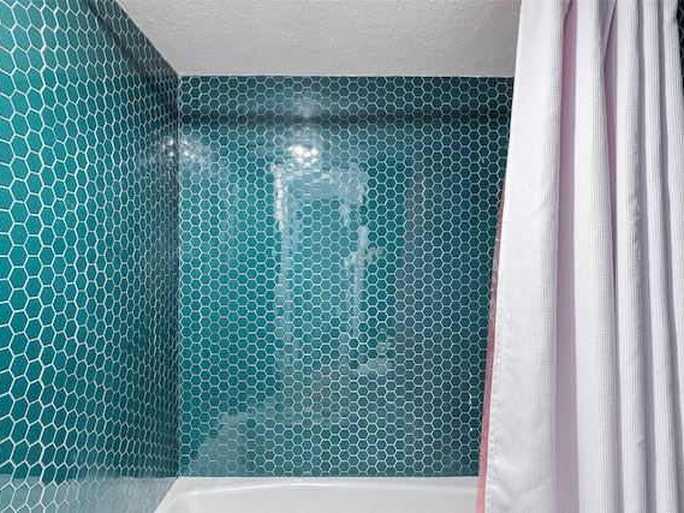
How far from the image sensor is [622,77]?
108 centimetres

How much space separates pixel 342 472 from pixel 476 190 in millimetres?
1273

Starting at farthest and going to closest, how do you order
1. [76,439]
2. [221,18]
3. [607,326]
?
[221,18] → [76,439] → [607,326]

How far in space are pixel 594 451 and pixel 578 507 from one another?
164 millimetres

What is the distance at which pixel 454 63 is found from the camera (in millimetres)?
1864

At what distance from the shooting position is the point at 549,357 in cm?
106

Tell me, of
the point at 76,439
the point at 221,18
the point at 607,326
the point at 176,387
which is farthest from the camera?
the point at 176,387

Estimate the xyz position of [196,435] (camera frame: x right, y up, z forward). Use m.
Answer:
(-0.59, -0.72, 1.93)

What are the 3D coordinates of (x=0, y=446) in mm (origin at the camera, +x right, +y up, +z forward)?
(-677, -377, 945)

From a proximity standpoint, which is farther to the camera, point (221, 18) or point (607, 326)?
point (221, 18)

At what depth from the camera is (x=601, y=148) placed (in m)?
1.06

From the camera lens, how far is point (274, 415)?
6.36 feet

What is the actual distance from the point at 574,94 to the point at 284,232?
1.17 m

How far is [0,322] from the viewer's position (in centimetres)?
94

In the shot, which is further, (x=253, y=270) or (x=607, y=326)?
(x=253, y=270)

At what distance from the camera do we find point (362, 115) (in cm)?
198

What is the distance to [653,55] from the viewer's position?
1.07 metres

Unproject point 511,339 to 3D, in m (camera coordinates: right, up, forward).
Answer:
(0.40, -0.19, 1.12)

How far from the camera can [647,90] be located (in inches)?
42.1

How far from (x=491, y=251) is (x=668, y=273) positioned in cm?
93

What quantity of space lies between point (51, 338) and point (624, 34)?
58.3 inches

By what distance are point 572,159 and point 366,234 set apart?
0.96m

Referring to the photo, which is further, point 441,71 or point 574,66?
point 441,71
